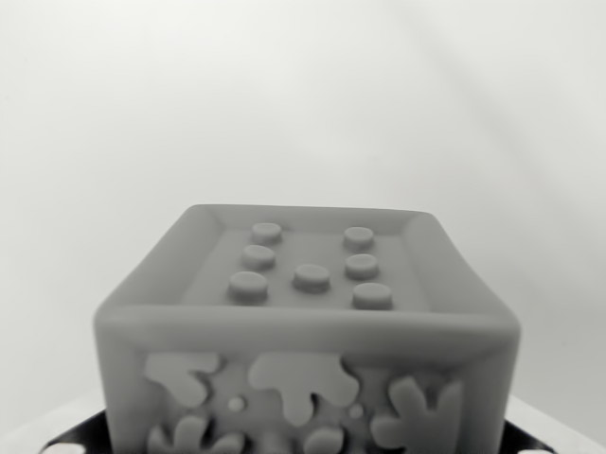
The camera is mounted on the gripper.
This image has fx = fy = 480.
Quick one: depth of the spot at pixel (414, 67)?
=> 218 millimetres
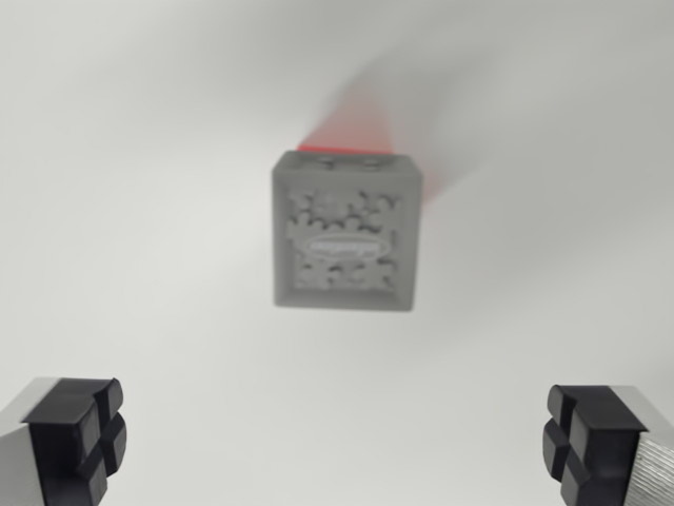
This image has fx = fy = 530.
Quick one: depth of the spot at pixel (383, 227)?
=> 199 millimetres
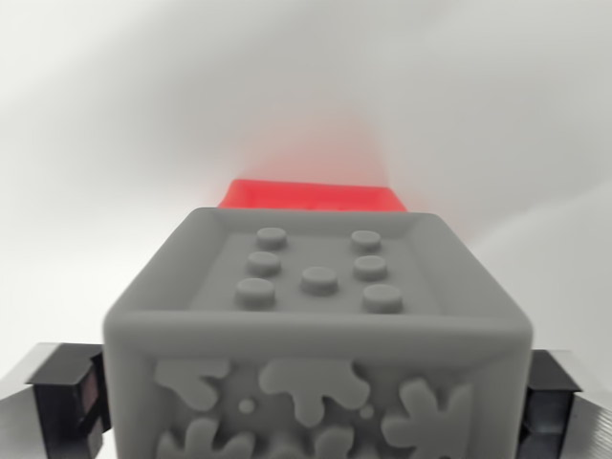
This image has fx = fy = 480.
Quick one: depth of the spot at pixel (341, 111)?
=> 155 millimetres
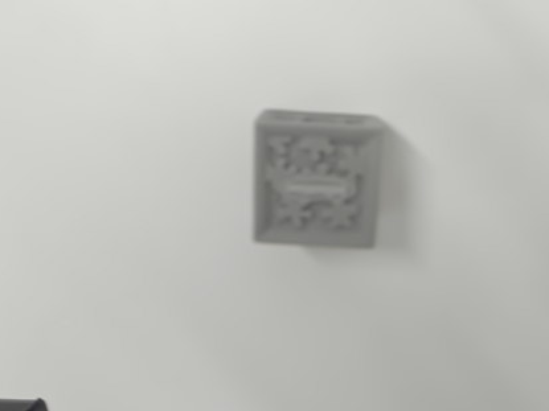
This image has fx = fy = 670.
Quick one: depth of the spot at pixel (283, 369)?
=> 360 millimetres
